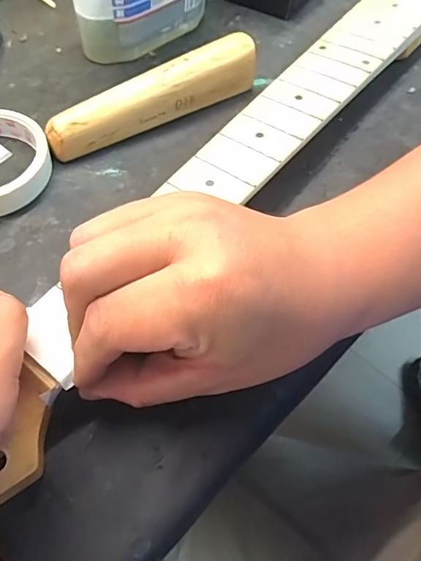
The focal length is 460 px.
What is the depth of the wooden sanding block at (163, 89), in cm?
34.3
